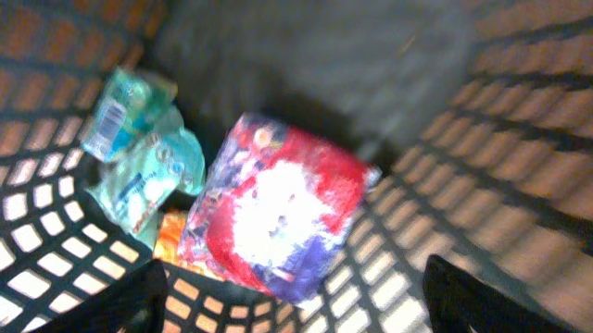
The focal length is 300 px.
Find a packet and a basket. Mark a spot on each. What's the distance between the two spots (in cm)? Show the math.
Packet: pixel (139, 95), depth ≈ 23.2 cm
Basket: pixel (478, 202), depth ≈ 17.0 cm
Difference across the image ≈ 23.8 cm
Depth difference = 23.2 − 17.0 = 6.2 cm
Straight-line distance = √(difference across the image² + depth difference²) = √(23.8² + 6.2²) = 24.6 cm
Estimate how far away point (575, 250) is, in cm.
11.7
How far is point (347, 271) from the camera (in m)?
0.240
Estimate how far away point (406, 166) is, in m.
0.253
